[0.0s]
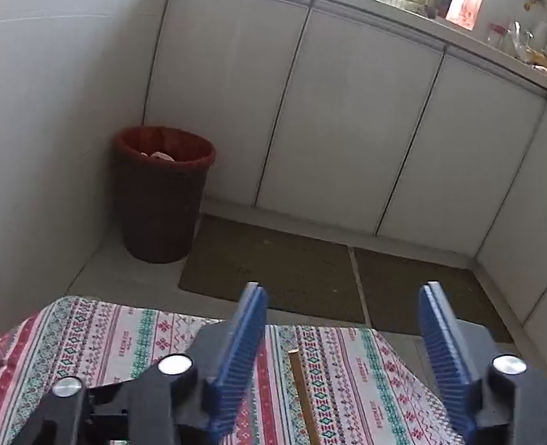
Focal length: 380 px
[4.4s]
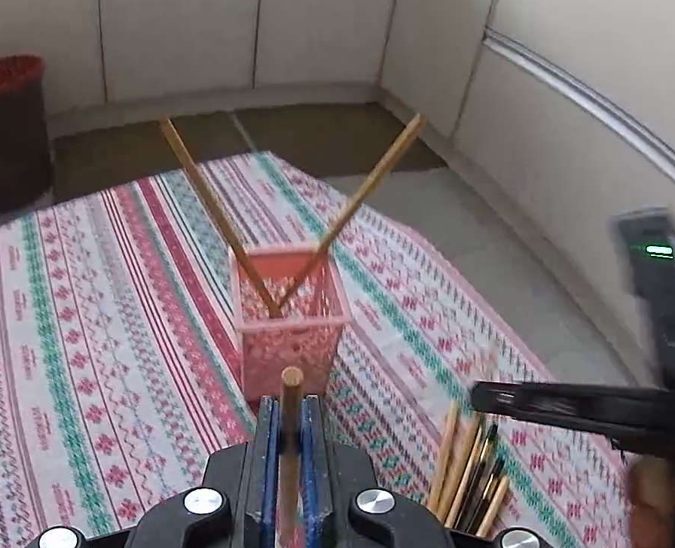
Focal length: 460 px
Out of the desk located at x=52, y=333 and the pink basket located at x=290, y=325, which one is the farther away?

desk

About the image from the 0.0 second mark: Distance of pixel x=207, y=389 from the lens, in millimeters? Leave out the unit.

79

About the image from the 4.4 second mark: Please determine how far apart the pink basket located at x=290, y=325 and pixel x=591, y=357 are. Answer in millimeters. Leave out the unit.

776

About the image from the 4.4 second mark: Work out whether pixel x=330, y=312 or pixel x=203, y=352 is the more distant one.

pixel x=203, y=352

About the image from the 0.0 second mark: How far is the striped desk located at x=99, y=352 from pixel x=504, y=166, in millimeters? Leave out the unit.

1226

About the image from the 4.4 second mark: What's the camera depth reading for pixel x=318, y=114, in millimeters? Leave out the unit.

1327

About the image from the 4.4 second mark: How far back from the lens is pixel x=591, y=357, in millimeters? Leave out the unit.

829

